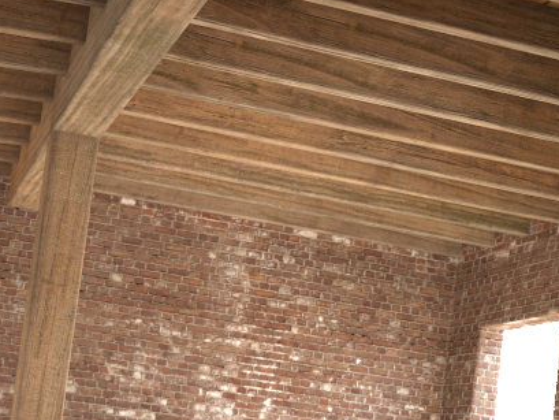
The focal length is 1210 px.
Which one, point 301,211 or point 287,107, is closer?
point 287,107

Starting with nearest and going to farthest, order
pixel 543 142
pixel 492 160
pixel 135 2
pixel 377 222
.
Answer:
pixel 135 2 < pixel 543 142 < pixel 492 160 < pixel 377 222

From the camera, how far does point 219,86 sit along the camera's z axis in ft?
25.0

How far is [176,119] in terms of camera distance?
8.11 meters

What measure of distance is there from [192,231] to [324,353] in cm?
160

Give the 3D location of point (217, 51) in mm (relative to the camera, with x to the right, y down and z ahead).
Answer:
(-358, -878, 7006)

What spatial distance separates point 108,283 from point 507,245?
3.40 meters

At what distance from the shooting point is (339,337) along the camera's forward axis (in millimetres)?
10795

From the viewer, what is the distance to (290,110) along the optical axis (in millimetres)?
7738

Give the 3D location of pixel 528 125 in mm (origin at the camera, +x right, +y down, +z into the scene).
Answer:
(1487, -491, 7590)

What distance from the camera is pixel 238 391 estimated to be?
34.1ft

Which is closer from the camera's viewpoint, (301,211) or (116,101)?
(116,101)

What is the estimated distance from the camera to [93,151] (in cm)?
764

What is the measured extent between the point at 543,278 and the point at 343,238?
6.32 ft

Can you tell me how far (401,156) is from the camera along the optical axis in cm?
860

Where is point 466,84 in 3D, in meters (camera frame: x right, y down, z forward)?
(1.01, -0.67, 6.89)

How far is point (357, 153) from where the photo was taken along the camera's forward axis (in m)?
8.49

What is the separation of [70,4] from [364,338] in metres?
5.06

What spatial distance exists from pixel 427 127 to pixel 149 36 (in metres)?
2.67

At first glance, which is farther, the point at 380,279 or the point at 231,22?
the point at 380,279

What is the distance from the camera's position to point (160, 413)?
10134 millimetres

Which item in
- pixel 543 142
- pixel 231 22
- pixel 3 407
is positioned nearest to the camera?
pixel 231 22

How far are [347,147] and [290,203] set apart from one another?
69.8 inches
